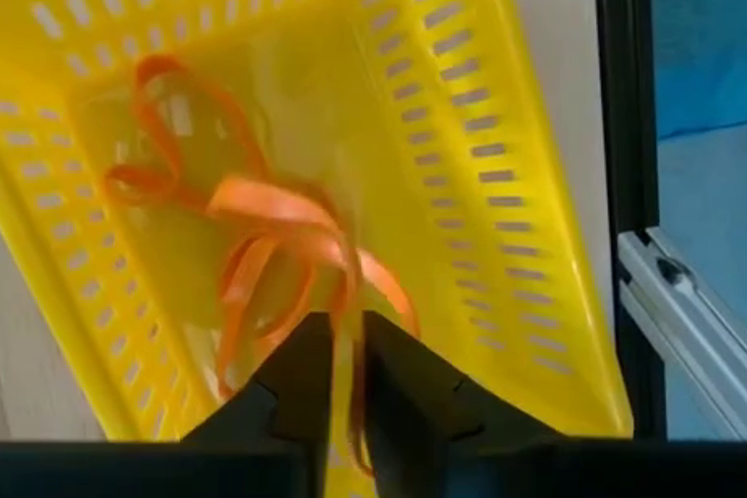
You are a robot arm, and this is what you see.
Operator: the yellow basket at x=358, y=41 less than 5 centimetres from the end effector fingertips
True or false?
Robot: False
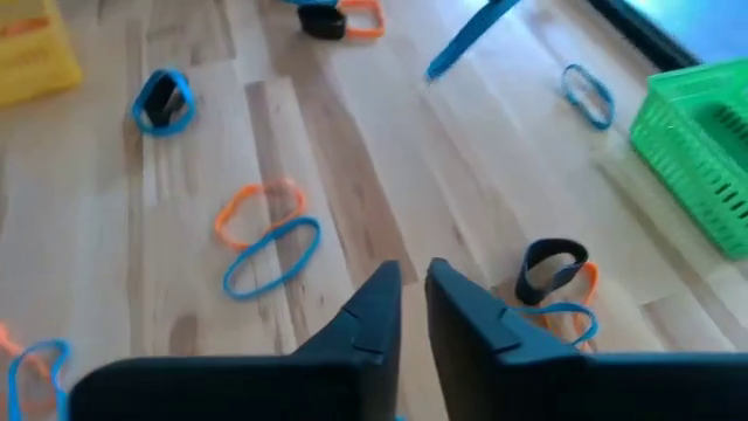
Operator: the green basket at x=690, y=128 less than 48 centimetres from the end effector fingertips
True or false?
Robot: True
